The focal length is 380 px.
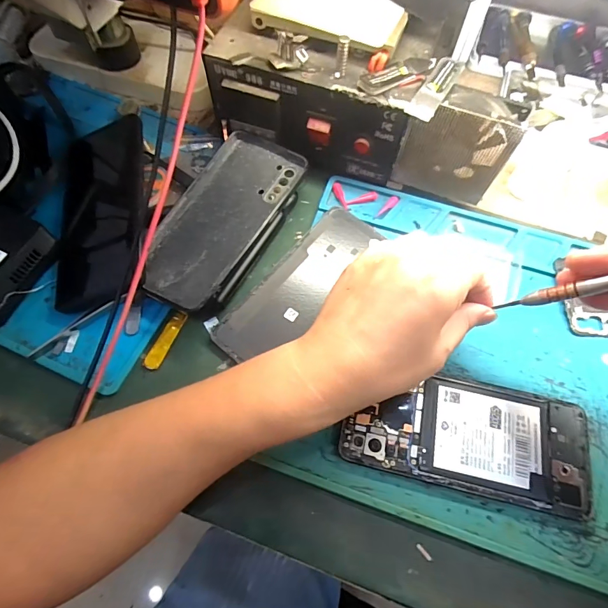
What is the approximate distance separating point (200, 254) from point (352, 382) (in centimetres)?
16.0

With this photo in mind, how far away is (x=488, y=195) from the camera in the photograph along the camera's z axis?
34.8 centimetres

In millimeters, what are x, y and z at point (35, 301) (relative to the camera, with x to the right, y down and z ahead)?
(-202, -2, 288)

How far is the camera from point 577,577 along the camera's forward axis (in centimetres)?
22.6

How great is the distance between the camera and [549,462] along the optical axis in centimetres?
24.5

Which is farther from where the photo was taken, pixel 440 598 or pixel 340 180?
pixel 340 180

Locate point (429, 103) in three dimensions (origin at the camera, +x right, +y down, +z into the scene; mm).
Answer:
(87, -139, 265)

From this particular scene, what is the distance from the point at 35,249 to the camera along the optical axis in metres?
0.28

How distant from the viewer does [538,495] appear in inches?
9.33

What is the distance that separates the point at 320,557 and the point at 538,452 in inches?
6.03

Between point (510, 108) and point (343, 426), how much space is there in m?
0.26

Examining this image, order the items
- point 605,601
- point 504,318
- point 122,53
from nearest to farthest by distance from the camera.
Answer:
point 605,601 < point 504,318 < point 122,53

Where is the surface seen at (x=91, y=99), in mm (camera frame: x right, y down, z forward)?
(-211, -203, 379)

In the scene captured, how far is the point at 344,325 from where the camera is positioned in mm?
212

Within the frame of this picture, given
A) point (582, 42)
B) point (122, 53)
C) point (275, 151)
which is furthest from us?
point (582, 42)

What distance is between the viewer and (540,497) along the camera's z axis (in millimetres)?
237

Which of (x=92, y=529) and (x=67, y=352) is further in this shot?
(x=67, y=352)

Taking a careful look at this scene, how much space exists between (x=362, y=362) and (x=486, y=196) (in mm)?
237

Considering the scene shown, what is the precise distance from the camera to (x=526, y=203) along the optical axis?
349 millimetres

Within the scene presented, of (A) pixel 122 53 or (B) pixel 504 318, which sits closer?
(B) pixel 504 318

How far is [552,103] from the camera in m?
0.40

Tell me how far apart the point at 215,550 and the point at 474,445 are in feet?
1.09

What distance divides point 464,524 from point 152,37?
1.651 ft
